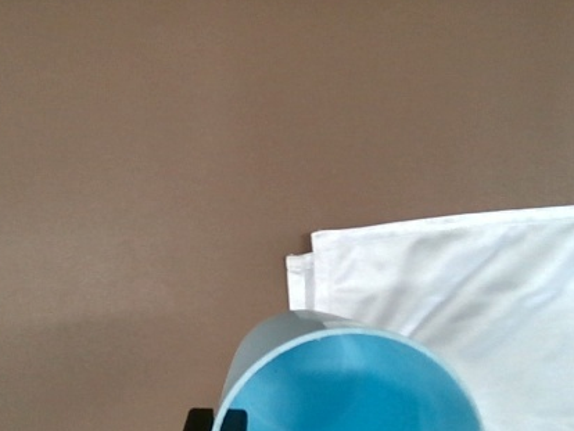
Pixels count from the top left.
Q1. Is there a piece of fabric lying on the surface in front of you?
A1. Yes, there is.

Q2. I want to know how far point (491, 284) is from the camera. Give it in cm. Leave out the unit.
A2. 38.1

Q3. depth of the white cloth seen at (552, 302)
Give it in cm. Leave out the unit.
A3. 38.3

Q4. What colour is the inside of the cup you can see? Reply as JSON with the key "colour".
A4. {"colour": "blue"}

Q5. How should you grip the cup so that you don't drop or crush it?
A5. Firmly but gently, without squeezing too hard.

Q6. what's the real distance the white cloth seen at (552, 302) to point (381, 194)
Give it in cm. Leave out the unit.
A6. 14.1

